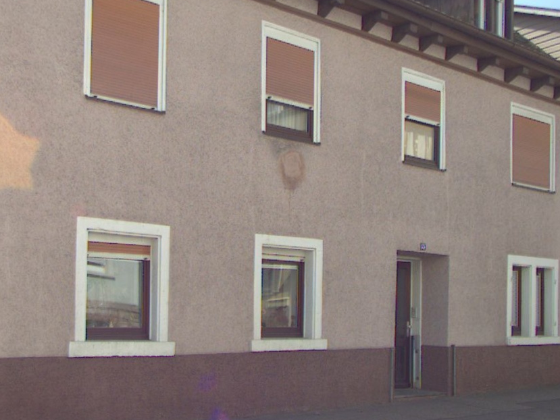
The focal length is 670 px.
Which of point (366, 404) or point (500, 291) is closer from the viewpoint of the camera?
point (366, 404)

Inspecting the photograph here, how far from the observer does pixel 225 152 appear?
843cm

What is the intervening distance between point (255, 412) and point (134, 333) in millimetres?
1933

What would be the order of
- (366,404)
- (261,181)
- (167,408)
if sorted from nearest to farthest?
(167,408) → (261,181) → (366,404)

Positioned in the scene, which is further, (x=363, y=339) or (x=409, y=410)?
(x=363, y=339)

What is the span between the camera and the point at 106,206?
723 centimetres

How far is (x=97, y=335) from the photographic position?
720cm

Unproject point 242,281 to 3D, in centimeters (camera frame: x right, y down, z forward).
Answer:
(-48, 86, 852)

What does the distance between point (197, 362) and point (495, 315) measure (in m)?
6.46

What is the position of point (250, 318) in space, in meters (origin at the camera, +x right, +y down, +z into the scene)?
(-0.38, 1.33, 8.56)

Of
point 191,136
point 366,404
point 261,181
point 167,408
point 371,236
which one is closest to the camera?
point 167,408

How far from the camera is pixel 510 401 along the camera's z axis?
10.5 m

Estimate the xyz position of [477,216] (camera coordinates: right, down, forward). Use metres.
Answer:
(3.24, 0.15, 12.22)

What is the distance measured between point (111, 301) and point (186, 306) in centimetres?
93

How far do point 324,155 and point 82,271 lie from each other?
3.86 m

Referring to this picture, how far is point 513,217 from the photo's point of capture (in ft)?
42.5

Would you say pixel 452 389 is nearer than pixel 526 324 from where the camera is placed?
Yes

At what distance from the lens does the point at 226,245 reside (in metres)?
8.37

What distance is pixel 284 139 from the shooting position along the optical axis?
363 inches

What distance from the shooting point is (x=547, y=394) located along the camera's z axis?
38.0 feet

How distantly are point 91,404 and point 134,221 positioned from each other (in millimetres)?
2043

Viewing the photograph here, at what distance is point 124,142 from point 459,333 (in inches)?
267

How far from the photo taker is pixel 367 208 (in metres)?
10.2
